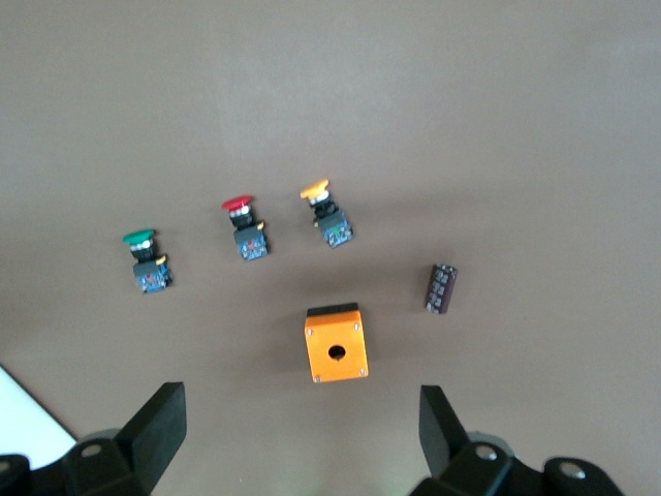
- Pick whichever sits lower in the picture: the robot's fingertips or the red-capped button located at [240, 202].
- The robot's fingertips.
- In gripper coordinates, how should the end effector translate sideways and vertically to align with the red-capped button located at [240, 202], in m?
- Left 0.10 metres, then up 0.08 metres.
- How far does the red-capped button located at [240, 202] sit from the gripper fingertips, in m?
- 0.36 metres.
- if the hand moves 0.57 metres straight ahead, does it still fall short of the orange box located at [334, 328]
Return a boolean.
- False
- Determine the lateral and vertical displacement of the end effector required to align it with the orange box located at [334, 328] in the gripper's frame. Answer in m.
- Right 0.02 metres, then down 0.08 metres.
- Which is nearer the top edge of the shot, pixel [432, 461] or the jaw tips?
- The jaw tips.
